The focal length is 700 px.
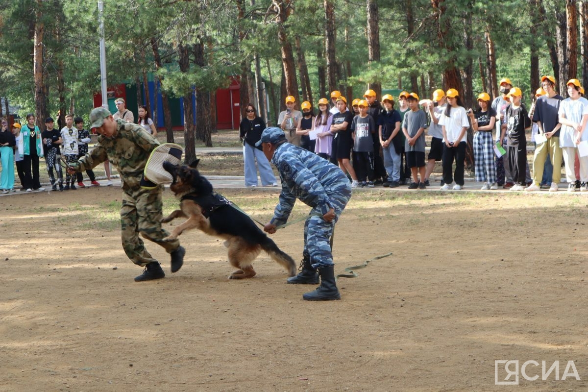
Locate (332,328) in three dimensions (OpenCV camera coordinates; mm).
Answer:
(321, 1092, 5758)

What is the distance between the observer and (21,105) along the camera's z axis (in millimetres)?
45906

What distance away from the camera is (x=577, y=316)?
5910mm

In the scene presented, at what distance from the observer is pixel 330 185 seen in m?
6.52

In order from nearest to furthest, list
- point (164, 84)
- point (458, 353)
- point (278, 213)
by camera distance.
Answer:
point (458, 353) → point (278, 213) → point (164, 84)

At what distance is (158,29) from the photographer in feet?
62.7

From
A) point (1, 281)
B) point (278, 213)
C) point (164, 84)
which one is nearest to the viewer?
point (278, 213)

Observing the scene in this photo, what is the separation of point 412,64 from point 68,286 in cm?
1123

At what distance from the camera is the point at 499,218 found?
11.3 metres

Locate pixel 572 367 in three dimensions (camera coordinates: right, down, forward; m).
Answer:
(1.89, 1.16, 4.74)

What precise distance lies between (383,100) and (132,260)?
9.18 m

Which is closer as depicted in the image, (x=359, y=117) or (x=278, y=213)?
(x=278, y=213)

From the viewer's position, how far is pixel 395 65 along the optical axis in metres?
17.0

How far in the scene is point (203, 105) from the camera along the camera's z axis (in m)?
35.9

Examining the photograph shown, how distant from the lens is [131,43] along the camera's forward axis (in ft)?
70.4

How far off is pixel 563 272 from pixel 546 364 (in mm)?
3096

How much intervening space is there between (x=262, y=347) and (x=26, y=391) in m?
1.69

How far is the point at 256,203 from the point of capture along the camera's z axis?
46.6 ft

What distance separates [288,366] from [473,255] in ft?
14.8

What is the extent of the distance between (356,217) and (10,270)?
5.77m

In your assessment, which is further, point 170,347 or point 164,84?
point 164,84

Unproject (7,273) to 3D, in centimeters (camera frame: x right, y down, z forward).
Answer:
(-353, 95, 862)

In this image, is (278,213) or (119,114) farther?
(119,114)
